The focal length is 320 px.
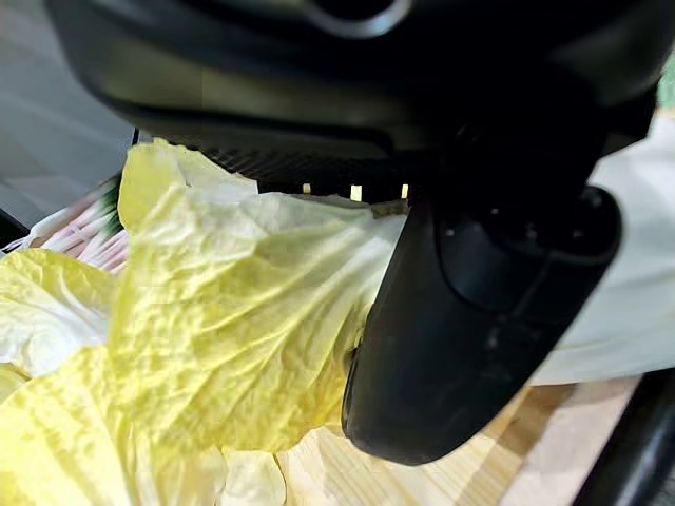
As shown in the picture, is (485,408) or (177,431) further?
(177,431)

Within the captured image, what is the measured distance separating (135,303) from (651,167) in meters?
0.205

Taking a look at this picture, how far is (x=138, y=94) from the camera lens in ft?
0.161

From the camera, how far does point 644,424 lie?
0.381 feet

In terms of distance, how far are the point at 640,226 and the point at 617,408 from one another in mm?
71

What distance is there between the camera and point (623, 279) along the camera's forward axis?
0.370 feet

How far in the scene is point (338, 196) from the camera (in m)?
0.094

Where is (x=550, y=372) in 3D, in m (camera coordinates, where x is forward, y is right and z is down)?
(0.118, 0.073, 0.040)

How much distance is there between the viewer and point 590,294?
2.07 inches

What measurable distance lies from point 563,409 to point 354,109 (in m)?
0.141

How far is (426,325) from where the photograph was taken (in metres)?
0.064

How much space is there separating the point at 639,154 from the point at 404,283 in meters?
0.144

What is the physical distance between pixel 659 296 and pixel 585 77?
10.9 centimetres

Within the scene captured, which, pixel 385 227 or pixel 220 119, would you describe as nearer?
pixel 220 119

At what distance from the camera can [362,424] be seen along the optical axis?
0.090 metres

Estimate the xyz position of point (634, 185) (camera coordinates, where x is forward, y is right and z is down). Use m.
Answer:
(0.133, 0.117, -0.034)

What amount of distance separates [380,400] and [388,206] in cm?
5.4

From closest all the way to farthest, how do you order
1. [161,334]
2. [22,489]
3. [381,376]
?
[381,376] < [161,334] < [22,489]

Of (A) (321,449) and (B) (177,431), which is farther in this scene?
(A) (321,449)

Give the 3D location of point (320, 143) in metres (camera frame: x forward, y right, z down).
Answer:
(0.060, -0.006, -0.023)

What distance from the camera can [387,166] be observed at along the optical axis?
0.069 meters

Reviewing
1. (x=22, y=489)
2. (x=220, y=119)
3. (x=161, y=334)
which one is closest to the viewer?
(x=220, y=119)

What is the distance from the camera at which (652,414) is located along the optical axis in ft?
0.383
